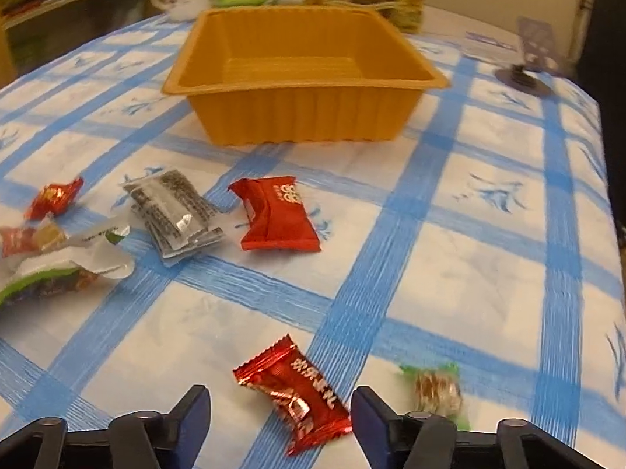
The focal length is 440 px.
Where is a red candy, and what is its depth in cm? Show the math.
Location: (282, 373)
Edge pixels: (263, 352), (324, 443)
Size in the image = sqrt((324 - 263)^2 + (443 - 352)^2) = 110 px
True size: about 5.0 cm
Distance = focal length * true size / size in the image = 440 * 5.0 / 110 = 20.0 cm
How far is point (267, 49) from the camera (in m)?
0.48
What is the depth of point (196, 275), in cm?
25.0
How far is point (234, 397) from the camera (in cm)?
19.9
